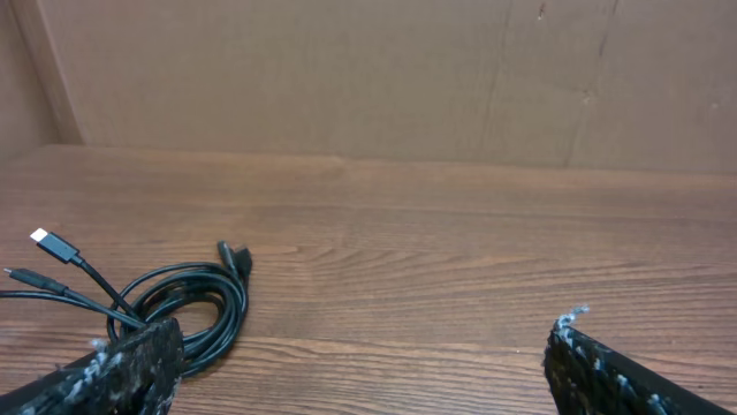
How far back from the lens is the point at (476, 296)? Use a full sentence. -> Measured from the camera, the point at (476, 296) is 34.3cm away.
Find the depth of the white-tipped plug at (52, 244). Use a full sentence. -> The camera is separated from the white-tipped plug at (52, 244) by 26.8cm.
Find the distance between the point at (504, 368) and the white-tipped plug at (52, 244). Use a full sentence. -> Between the point at (504, 368) and the white-tipped plug at (52, 244), the distance is 34.4cm.
